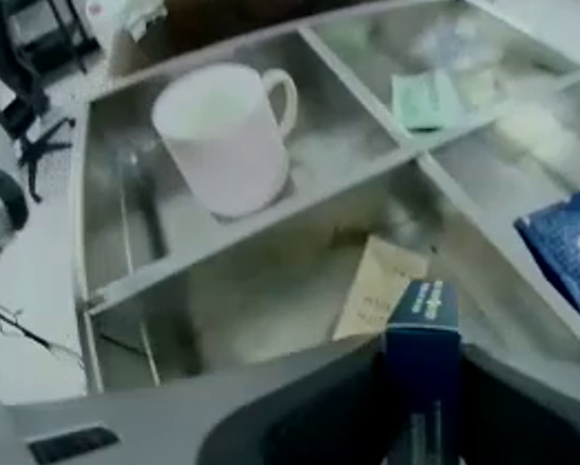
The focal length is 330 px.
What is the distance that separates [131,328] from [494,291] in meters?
0.220

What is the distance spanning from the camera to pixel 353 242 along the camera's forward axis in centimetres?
24.7

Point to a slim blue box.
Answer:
[423, 461]

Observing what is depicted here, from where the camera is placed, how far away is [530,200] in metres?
0.243

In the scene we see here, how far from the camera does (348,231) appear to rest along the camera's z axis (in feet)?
0.767

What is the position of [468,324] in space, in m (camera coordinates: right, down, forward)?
(0.117, 0.069, 0.207)

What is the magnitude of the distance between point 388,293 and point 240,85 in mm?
180

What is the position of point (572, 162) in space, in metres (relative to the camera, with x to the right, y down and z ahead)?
(0.275, -0.062, 0.243)

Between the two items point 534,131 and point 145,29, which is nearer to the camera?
point 534,131

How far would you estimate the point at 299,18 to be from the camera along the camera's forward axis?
0.563 metres

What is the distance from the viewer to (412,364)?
94 mm

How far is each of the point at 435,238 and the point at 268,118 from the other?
151mm

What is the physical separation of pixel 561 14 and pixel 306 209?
359.1 cm

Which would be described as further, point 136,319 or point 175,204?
point 175,204

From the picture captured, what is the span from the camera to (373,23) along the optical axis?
12.63 inches

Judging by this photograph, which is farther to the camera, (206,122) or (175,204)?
(175,204)

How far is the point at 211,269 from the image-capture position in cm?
20.2

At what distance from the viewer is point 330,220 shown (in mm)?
215
